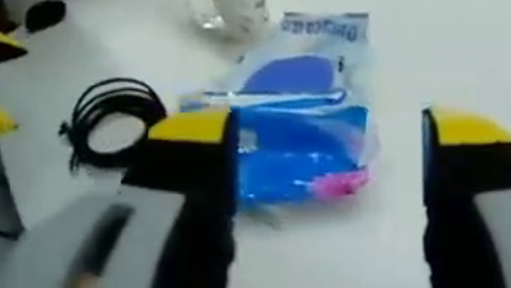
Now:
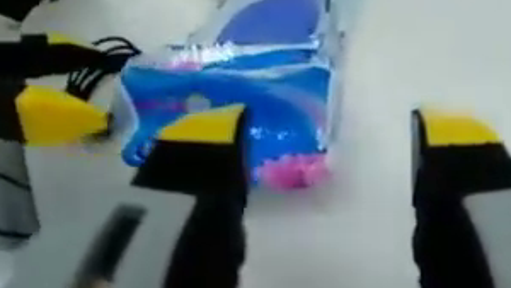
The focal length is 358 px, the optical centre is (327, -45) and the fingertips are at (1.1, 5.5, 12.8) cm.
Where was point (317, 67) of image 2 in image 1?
[357, 106]
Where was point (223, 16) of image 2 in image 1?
[245, 70]
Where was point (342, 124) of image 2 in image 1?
[377, 150]
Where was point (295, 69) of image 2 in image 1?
[338, 108]
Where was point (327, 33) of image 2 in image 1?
[346, 88]
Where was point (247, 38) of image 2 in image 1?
[271, 89]
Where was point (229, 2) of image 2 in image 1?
[246, 59]
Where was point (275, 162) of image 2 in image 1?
[323, 178]
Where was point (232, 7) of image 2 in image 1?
[252, 64]
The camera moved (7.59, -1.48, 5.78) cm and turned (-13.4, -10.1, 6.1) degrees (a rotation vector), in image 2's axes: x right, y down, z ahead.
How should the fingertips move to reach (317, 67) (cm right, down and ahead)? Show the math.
Match in image 1: (357, 106)
Lens distortion: large, but it mostly cancels out here
Corrected for the turn = (357, 106) rotated by (13.4, 10.1, -6.1) degrees = (429, 11)
Parallax in x = 429 - 317 = 112 px
Pixels from centre = 429 - 327 = 102 px
Depth = (focal length * move right - pixels from centre * move ahead) / parallax = (358 * 7.59 - 102 * 5.78) / 112 = (2717.22 - 589.56) / 112 = 2127.66 / 112 = 19.0 cm
Right of the camera ~ -0.5 cm
Down from the camera ~ 6.2 cm
Offset = (right, down, depth) - fingertips = (-0.5, 6.2, 19.0) - (1.1, 5.5, 12.8) = (-1.6, 0.7, 6.2) cm
Between the fingers? no
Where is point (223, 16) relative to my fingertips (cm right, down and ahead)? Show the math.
Match in image 1: (245, 70)
Lens distortion: small
Corrected for the turn = (245, 70) rotated by (13.4, 10.1, -6.1) degrees = (319, -15)
Parallax in x = 319 - 223 = 96 px
Pixels from centre = 319 - 327 = -8 px
Depth = (focal length * move right - pixels from centre * move ahead) / parallax = (358 * 7.59 - (-8) * 5.78) / 96 = (2717.22 - (-46.24)) / 96 = 2763.46 / 96 = 28.8 cm
Right of the camera ~ -8.7 cm
Down from the camera ~ 5.2 cm
Offset = (right, down, depth) - fingertips = (-8.7, 5.2, 28.8) - (1.1, 5.5, 12.8) = (-9.8, -0.3, 16.0) cm
Between the fingers? no
